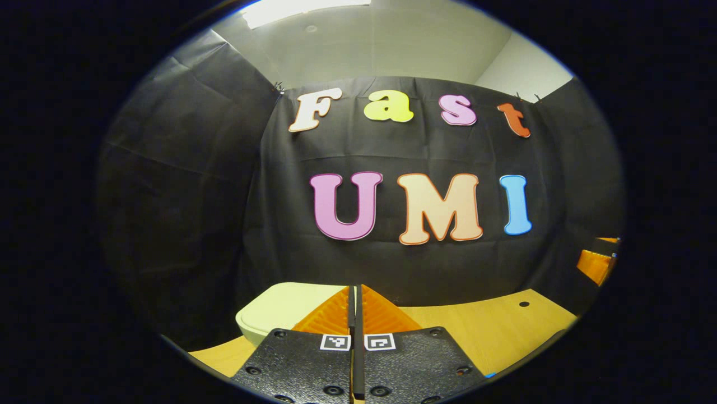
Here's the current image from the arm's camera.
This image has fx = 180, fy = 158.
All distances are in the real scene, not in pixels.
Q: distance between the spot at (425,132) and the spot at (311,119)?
Around 54.9 cm.
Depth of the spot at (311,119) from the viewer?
Maybe 78.0 cm.
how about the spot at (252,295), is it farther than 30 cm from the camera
Yes
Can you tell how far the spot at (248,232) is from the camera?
Somewhere near 75.6 cm.
